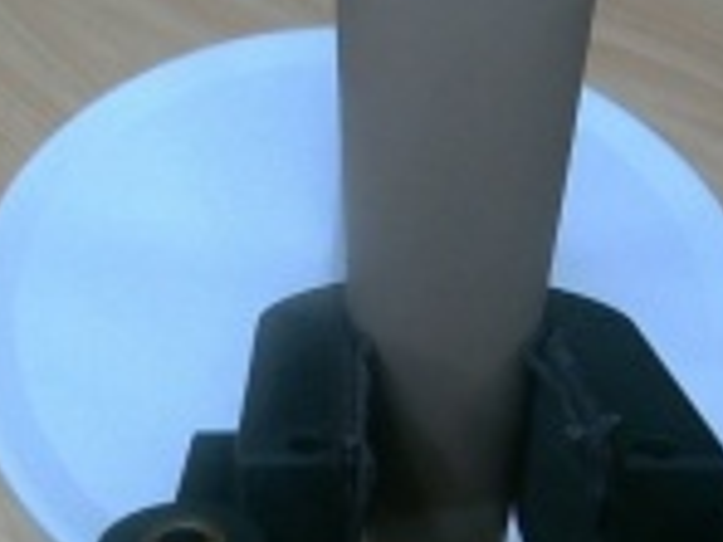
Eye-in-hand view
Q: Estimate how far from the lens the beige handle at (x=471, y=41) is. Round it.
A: I'd estimate 7cm.
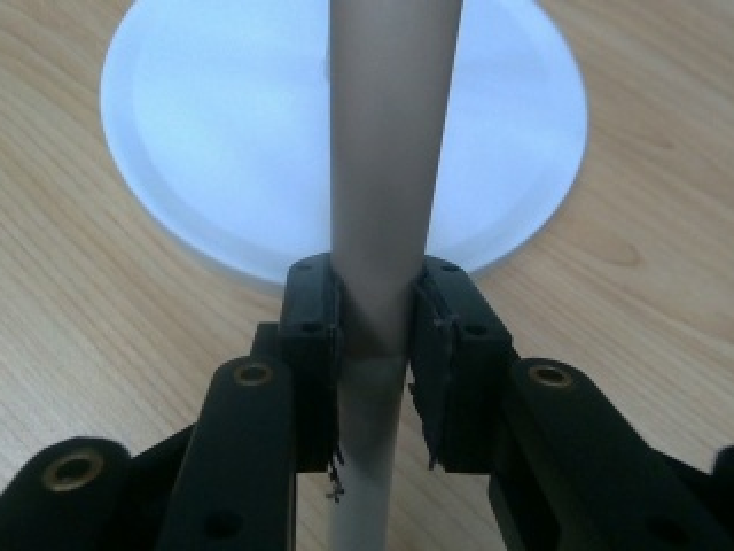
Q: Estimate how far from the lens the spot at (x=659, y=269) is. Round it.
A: I'd estimate 21cm.
